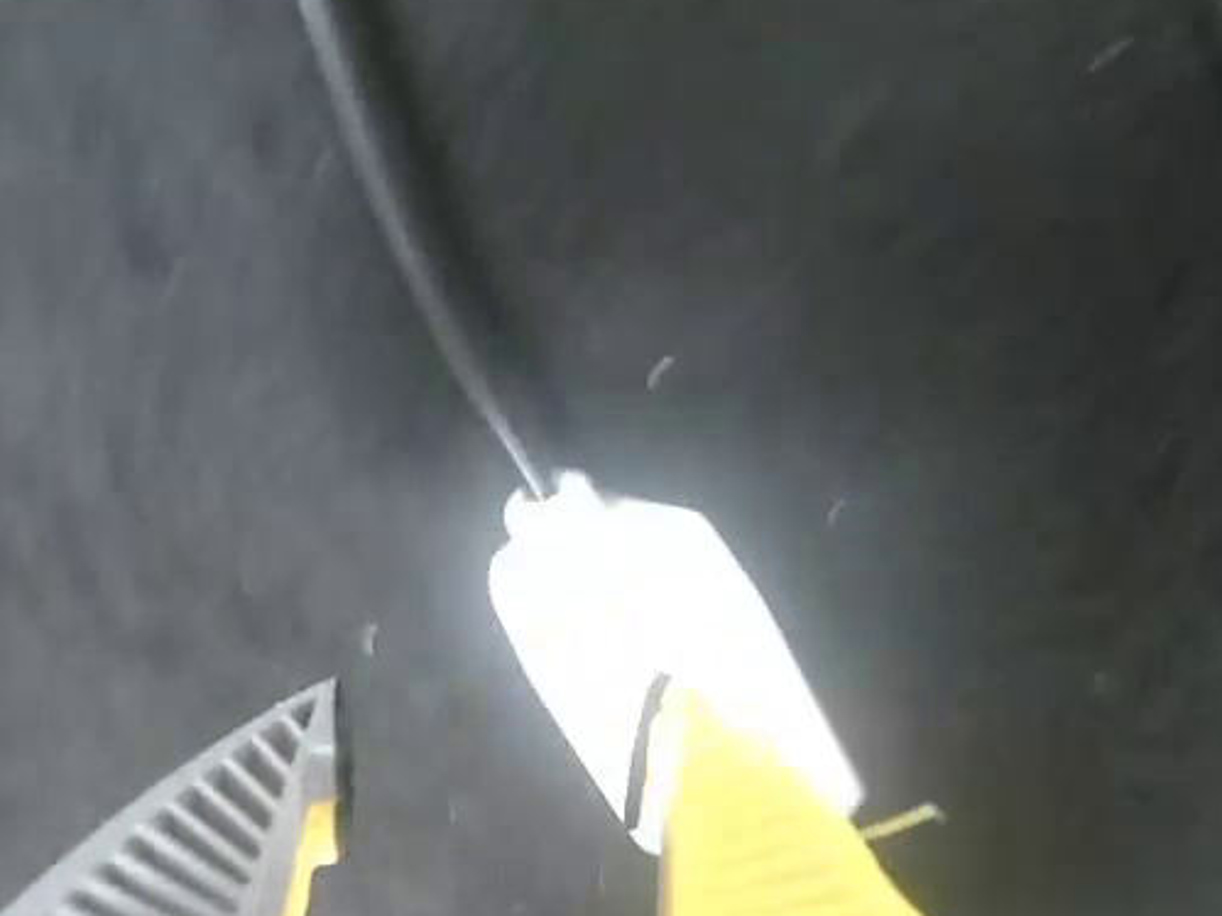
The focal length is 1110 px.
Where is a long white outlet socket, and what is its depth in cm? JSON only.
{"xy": [650, 630], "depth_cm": 15.4}
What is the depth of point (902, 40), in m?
0.12
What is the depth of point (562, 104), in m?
0.12
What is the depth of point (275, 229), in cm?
12.6
